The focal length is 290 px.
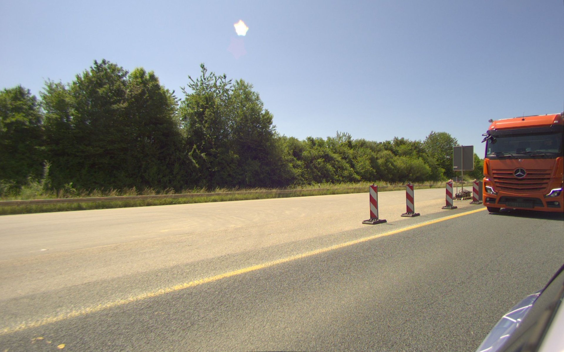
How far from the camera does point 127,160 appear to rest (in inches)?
1044

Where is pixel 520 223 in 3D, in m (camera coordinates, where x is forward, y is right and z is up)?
(9.06, 7.53, -1.52)

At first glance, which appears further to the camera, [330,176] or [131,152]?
[330,176]

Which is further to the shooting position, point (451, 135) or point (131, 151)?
point (451, 135)

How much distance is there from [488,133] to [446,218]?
14.9 ft

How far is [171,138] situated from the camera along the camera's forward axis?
3022 cm

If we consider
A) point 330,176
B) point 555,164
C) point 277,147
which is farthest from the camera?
point 330,176

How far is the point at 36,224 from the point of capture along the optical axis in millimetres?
11973

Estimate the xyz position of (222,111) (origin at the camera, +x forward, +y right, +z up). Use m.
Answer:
(33.30, -6.35, 6.72)

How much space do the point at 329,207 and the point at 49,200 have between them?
679 inches

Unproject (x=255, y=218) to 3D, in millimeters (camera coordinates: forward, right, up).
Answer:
(11391, -880, -1731)

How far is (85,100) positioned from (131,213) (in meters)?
17.6

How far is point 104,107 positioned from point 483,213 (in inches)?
1110

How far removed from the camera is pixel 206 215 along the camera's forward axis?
13262mm

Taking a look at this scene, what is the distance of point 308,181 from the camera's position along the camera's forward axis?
38424mm

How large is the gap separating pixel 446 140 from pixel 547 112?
244 feet

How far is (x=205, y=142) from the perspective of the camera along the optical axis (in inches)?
1285

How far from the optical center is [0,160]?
21.9 meters

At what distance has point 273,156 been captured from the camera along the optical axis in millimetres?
35936

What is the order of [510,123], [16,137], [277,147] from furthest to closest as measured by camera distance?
[277,147] → [16,137] → [510,123]

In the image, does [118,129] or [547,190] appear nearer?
[547,190]

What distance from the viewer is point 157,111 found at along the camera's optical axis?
94.7 ft

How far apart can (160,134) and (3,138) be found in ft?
39.6
